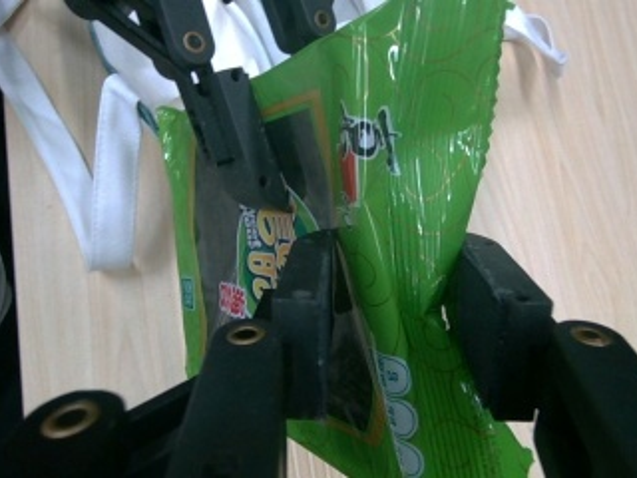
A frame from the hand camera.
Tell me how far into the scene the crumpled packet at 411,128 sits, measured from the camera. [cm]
8.4 centimeters
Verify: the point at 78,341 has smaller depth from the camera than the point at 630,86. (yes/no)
Yes
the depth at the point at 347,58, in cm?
8.3 centimeters
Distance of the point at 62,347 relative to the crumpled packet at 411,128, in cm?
30.4 centimeters
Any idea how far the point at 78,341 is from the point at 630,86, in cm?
50.6 centimeters
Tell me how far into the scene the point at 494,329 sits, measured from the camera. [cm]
7.3 centimeters
